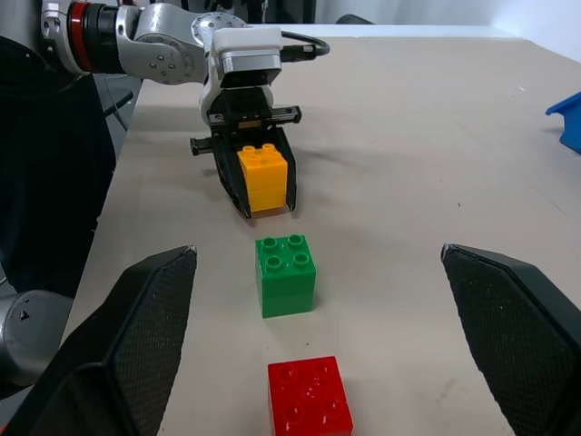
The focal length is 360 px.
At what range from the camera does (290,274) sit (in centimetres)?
19.4

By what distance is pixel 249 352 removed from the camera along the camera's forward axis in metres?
0.194

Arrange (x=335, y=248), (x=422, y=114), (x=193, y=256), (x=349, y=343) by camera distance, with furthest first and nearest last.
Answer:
(x=422, y=114), (x=335, y=248), (x=349, y=343), (x=193, y=256)

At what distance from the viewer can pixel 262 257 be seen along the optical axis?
201mm

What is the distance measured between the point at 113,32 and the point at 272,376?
286 millimetres

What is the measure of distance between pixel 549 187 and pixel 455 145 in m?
0.097

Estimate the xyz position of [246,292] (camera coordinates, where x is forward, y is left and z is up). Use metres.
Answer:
(0.226, 0.024, -0.047)

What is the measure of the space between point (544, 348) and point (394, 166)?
0.981ft

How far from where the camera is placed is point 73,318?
0.684ft

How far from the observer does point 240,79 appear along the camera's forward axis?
0.803 ft

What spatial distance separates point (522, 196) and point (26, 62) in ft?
1.429

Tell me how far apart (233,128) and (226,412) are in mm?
199

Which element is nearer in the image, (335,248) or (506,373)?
(506,373)

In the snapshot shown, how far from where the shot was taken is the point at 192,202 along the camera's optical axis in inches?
11.45

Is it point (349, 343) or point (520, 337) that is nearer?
point (520, 337)

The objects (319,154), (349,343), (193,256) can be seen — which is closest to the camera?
(193,256)

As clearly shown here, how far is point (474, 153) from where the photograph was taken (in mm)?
378

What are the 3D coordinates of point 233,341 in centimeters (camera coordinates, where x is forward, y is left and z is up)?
(19.9, 2.9, -6.9)

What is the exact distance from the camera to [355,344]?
0.202 m

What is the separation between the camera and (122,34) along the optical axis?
282 mm

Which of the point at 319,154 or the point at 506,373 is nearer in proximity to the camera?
the point at 506,373

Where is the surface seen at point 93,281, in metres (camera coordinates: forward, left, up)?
(0.230, 0.124, -0.041)

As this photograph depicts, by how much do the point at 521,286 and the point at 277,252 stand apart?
14.3 centimetres
